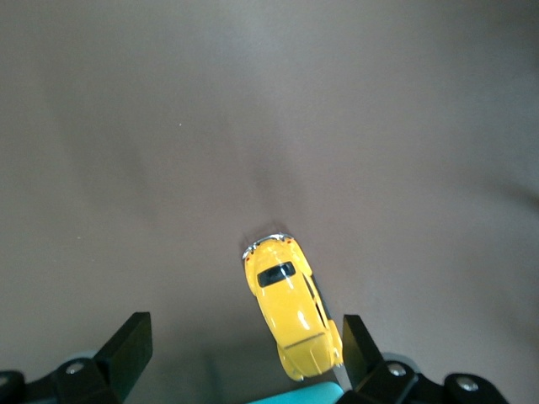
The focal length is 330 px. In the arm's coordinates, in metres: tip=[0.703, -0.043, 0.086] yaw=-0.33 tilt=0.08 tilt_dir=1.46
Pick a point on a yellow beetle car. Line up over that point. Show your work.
Yellow beetle car: at (281, 282)
Spot straight below the gripper: (257, 284)
Error right in the image ~ 0.017 m
Error up in the image ~ 0.003 m
Image right, in the arm's axes = (cos(yaw), sin(yaw)) = (cos(-0.33), sin(-0.33)) = (0.946, -0.324)
Image up, in the arm's axes = (-sin(yaw), cos(yaw)) = (0.324, 0.946)
Move = error right * image right + error up * image up = 0.017 * (0.946, -0.324) + 0.003 * (0.324, 0.946) = (0.017, -0.003) m
Goal = tip + move = (0.703, -0.043) + (0.017, -0.003) = (0.720, -0.046) m
Length of the move = sqrt(0.017**2 + (-0.003)**2) = 0.017 m
Lined up before moving (within 0.02 m)? 0.017 < 0.02, so yes
